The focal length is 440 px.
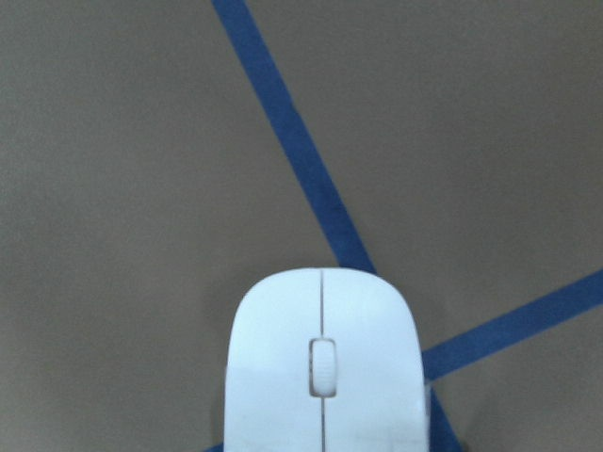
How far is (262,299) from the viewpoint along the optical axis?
4.94 inches

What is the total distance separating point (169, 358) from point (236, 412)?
49 millimetres

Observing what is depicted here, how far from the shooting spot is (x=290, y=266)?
0.151 meters

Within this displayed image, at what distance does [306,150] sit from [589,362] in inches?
4.59

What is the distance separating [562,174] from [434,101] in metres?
0.048

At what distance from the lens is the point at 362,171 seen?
5.81 inches

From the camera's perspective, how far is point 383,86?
0.146 m

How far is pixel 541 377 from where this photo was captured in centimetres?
14.4

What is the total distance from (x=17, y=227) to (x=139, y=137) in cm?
5.7

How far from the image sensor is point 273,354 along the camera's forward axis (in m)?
0.119

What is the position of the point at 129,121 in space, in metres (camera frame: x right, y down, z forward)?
(-0.060, -0.037, 0.154)

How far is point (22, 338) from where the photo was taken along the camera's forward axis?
159 millimetres

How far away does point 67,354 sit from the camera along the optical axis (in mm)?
158

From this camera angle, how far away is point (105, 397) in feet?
0.513

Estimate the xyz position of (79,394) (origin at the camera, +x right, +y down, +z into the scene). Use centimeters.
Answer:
(-8.0, 6.0, 15.7)

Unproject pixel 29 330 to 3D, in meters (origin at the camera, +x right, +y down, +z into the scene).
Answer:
(-0.099, 0.037, 0.159)

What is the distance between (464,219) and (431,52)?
56 millimetres

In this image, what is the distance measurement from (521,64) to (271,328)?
0.379 feet
